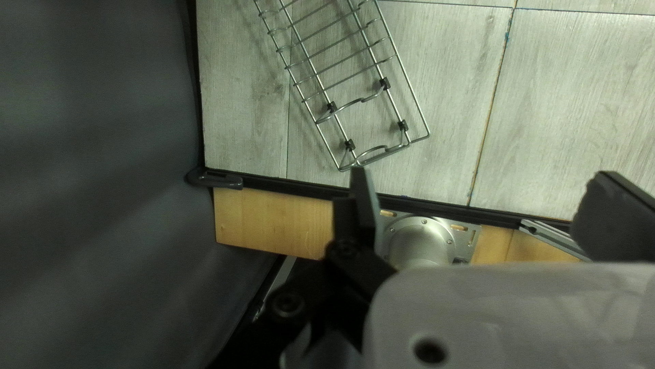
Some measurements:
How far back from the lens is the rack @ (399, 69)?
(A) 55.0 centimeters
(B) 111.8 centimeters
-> (A) 55.0 centimeters
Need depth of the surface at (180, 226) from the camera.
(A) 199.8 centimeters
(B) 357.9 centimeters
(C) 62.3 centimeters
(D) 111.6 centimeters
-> (C) 62.3 centimeters
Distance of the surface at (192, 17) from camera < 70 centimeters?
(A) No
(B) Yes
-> (B) Yes
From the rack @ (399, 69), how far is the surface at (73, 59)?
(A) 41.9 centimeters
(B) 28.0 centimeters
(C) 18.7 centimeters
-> (A) 41.9 centimeters
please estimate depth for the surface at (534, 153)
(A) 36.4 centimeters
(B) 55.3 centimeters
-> (B) 55.3 centimeters
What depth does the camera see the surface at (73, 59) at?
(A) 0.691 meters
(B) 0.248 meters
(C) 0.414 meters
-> (C) 0.414 meters
